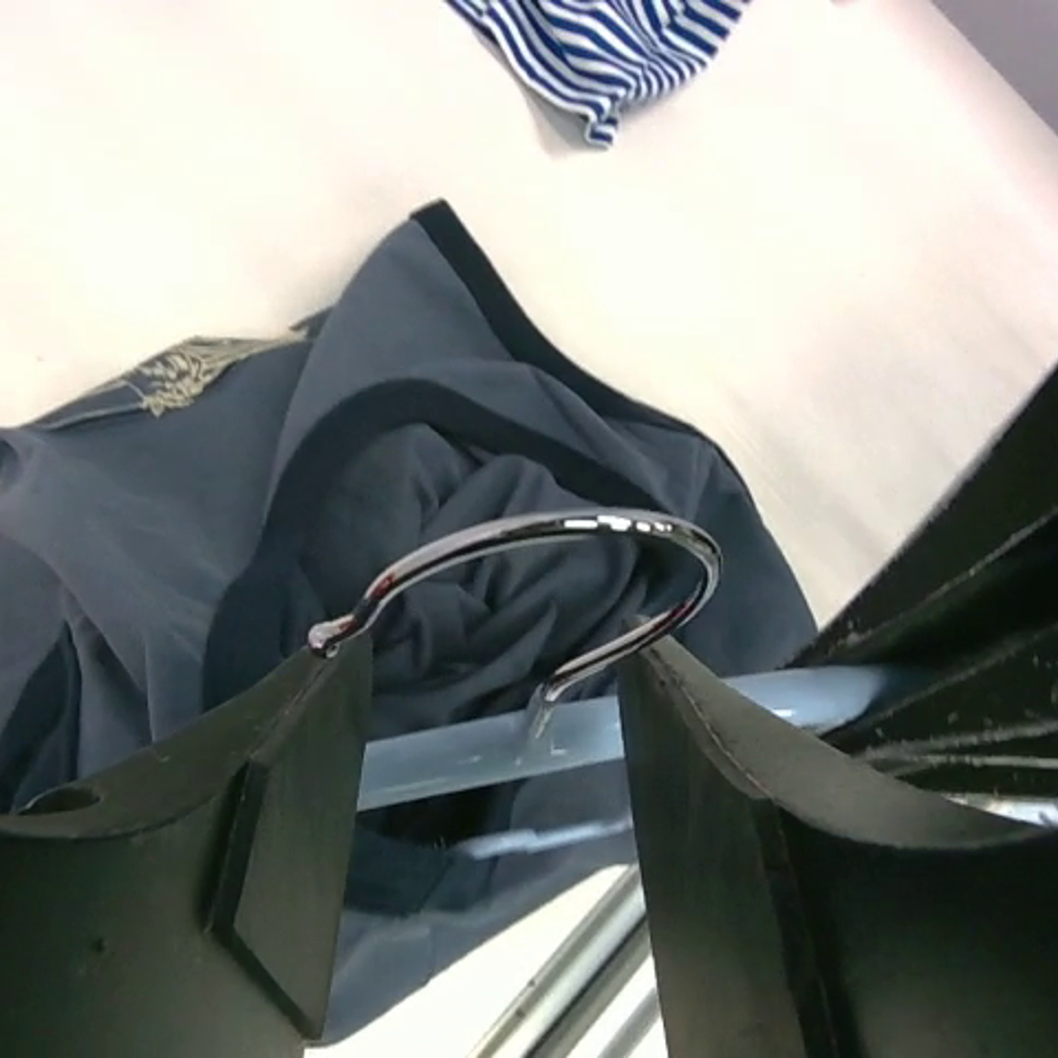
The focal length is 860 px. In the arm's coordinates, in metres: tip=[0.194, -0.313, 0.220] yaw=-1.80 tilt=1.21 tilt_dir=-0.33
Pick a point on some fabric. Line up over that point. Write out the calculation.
Fabric: pixel (598, 56)
Going straight down, the gripper lands at: (361, 738)
Error right in the picture: about 0.095 m
Error up in the picture: about 0.324 m
Picture right, in the arm's axes = (cos(yaw), sin(yaw)) = (cos(-1.80), sin(-1.80)) = (-0.227, -0.974)
Picture up, in the arm's axes = (-sin(yaw), cos(yaw)) = (0.974, -0.227)
Move = error right * picture right + error up * picture up = 0.095 * (-0.227, -0.974) + 0.324 * (0.974, -0.227) = (0.294, -0.166) m
New position = tip + move = (0.194, -0.313) + (0.294, -0.166) = (0.488, -0.479) m
Length of the move = sqrt(0.294^2 + (-0.166)^2) = 0.338 m
Lined up already (within 0.02 m)? 0.338 >= 0.02, so no
